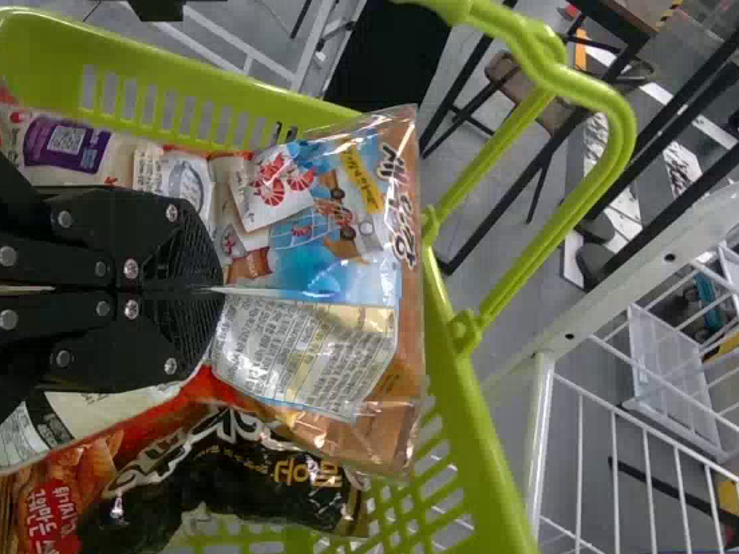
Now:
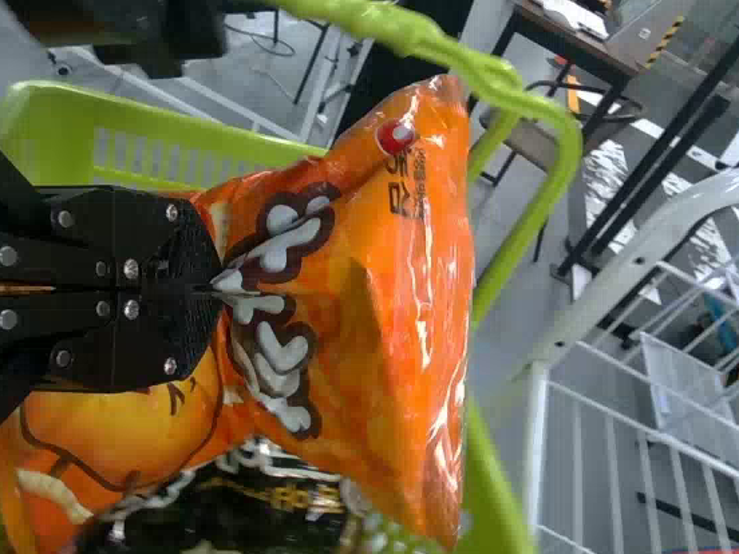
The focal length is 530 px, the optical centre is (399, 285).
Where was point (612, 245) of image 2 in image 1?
[607, 211]
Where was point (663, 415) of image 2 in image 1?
[641, 384]
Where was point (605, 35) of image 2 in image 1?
out of view
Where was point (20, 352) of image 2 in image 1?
on the gripper
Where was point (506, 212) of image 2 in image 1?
[503, 169]
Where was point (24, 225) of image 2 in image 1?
on the gripper
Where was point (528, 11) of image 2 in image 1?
out of view
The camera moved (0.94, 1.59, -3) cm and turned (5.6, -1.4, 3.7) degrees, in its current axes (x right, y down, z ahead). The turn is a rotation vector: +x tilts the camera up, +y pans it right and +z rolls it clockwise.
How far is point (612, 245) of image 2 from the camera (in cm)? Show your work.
In image 1: (607, 211)
Lens distortion: small
Corrected for the turn = (607, 211) rotated by (-5.6, 1.4, -3.7) degrees = (616, 249)
Shift in x = 616 - 612 = 4 px, too small to triangulate
Depth by eye: about 278.7 cm
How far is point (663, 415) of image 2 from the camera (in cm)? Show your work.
In image 1: (641, 384)
Lens distortion: small
Corrected for the turn = (641, 384) rotated by (-5.6, 1.4, -3.7) degrees = (670, 423)
Shift in y = 423 - 415 = 8 px, too small to triangulate
Depth by eye: about 182.6 cm
